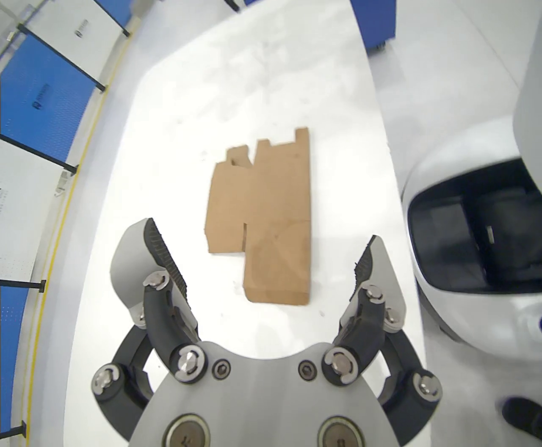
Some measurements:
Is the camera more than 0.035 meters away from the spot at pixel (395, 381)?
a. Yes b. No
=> a. Yes
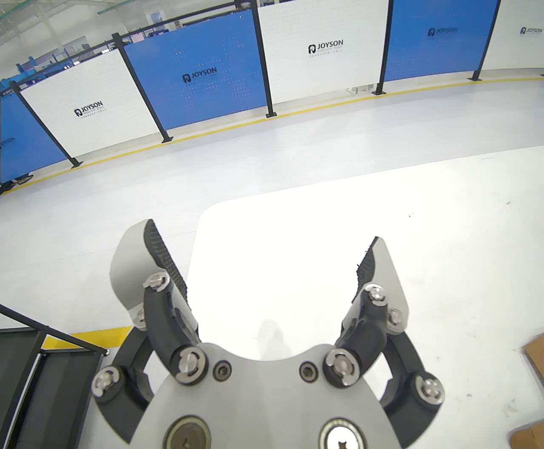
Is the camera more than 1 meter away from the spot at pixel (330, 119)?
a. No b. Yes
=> b. Yes
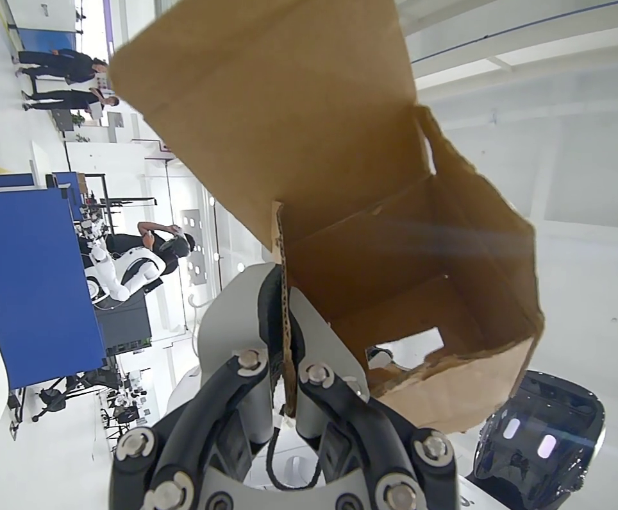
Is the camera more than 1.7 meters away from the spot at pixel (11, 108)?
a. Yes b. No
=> a. Yes
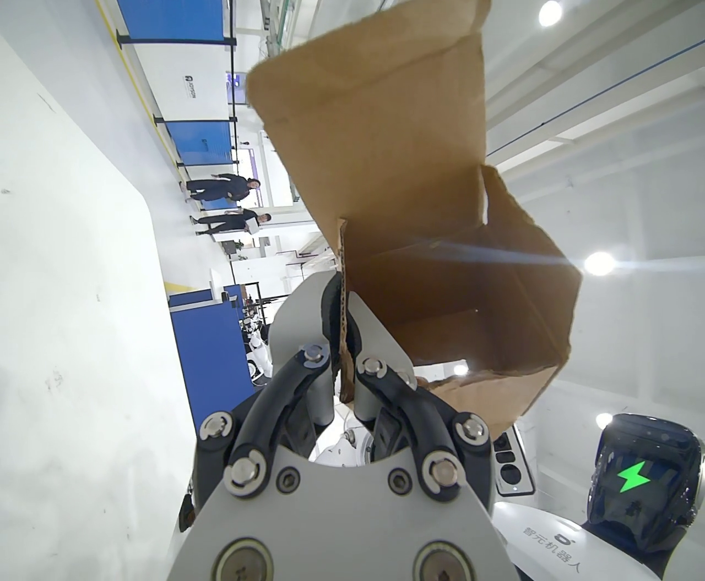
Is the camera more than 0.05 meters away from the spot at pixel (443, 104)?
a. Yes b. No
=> a. Yes
